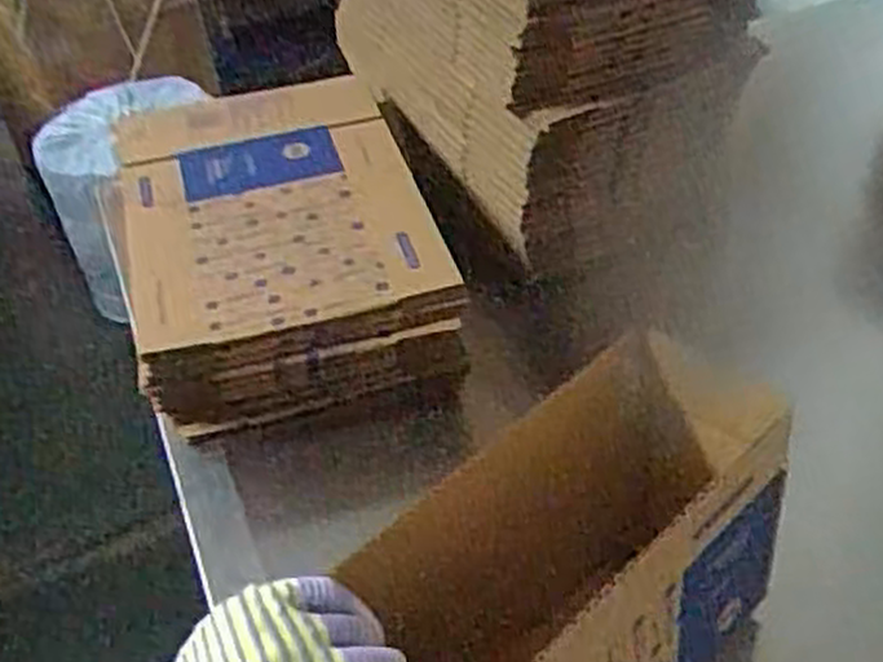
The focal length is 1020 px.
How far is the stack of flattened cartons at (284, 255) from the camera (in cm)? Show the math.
Edge pixels: (123, 292), (439, 228)
True size ~ 25.0 cm
Size in the image = sqrt((439 - 123)**2 + (292 - 228)**2) = 322 px
Depth = focal length * true size / size in the image = 1020 * 25.0 / 322 = 79.2 cm
